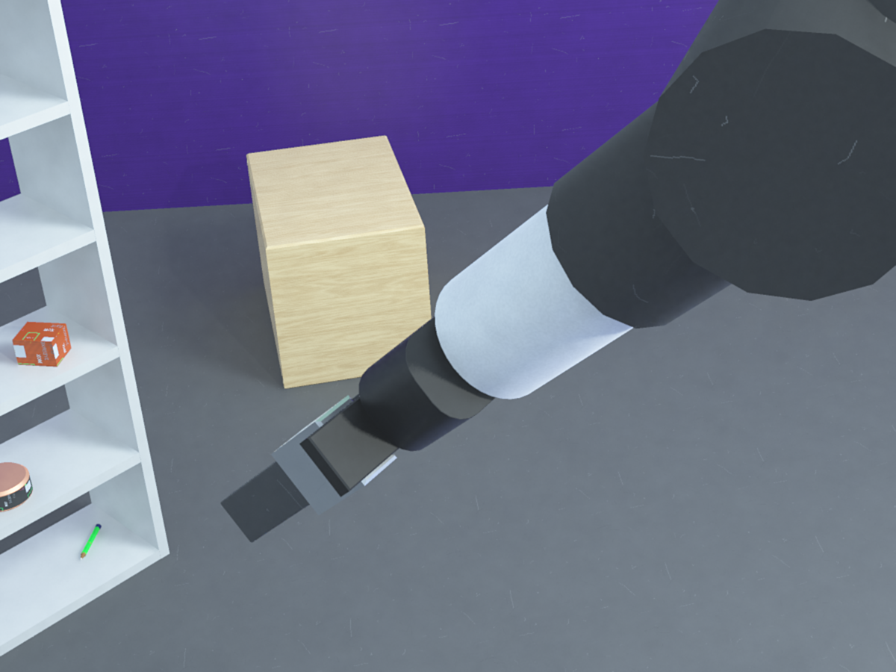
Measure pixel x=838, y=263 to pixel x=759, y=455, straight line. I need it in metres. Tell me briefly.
About 2.27 m.
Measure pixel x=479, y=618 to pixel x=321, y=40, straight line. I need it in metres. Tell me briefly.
About 1.56 m.
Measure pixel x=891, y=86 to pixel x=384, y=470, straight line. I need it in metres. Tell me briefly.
About 2.29 m.
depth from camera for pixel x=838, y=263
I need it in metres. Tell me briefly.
Close to 0.32 m.
